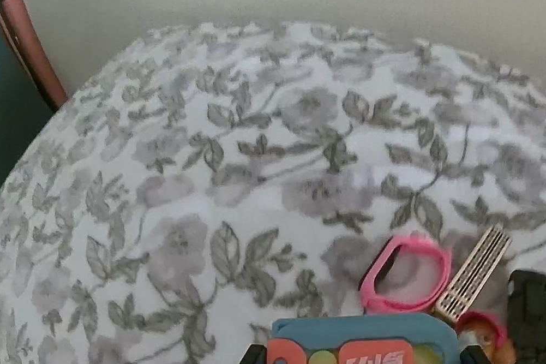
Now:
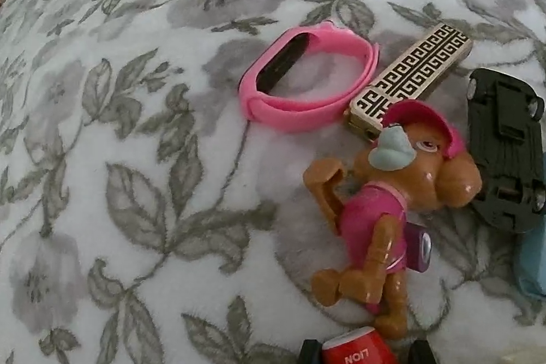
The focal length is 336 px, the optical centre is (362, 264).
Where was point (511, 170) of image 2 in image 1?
[533, 342]
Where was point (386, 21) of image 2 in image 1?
[451, 221]
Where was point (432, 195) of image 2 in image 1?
out of view
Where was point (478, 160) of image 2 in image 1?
[513, 339]
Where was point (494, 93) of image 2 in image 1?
[524, 290]
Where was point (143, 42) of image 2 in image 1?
[262, 218]
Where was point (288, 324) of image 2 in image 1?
out of view
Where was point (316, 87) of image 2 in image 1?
[409, 283]
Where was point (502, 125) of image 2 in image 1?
[528, 314]
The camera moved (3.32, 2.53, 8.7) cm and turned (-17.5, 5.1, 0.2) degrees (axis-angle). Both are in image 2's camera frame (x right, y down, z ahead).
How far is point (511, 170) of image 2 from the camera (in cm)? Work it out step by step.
Same point in image 1: (533, 342)
Lens distortion: too large to triangulate
Depth by eye ≈ 11.9 cm
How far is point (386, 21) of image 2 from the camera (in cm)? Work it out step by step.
Same point in image 1: (451, 221)
Lens distortion: too large to triangulate
Depth by eye ≈ 15.0 cm
